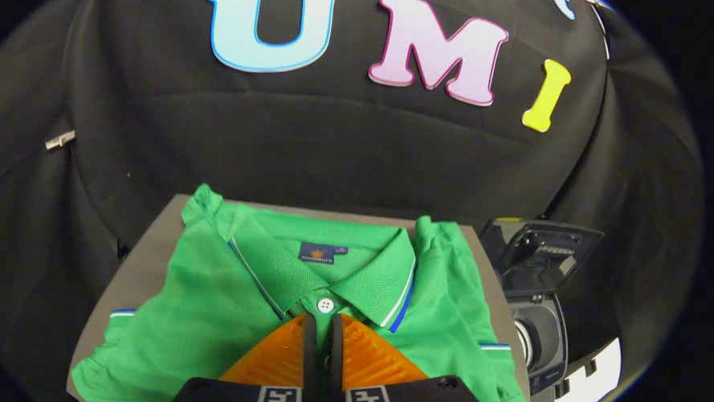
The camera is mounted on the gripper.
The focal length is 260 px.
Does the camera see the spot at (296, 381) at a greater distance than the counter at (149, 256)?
No.
